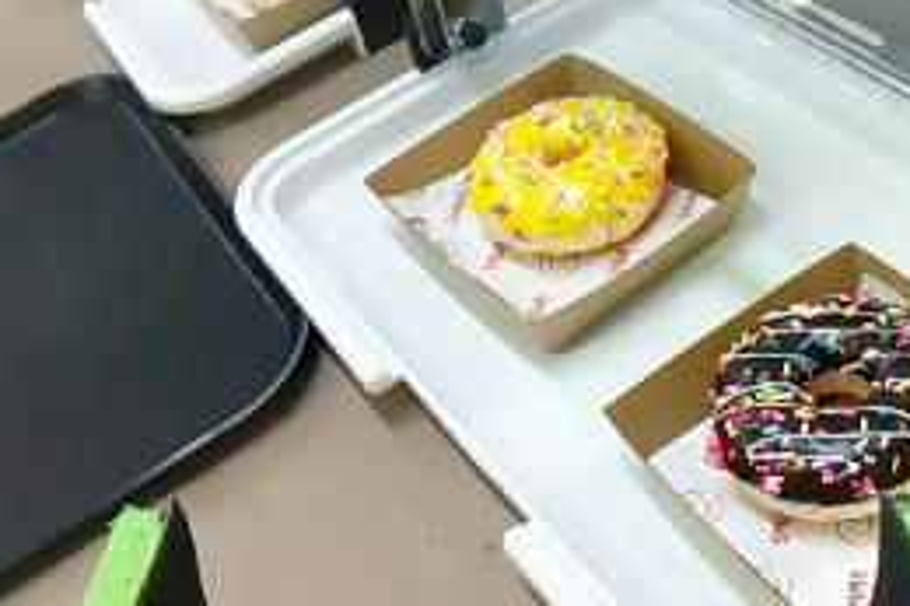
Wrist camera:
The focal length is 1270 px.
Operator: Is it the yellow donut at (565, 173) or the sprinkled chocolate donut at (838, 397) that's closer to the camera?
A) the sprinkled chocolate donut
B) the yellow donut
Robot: A
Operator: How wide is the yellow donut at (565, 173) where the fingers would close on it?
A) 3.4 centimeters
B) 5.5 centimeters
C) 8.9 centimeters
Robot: C
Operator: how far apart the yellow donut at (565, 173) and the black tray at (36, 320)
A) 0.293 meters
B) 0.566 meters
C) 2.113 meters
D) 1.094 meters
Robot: A
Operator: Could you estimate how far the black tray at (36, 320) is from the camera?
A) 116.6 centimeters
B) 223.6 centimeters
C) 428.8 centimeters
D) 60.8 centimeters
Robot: D
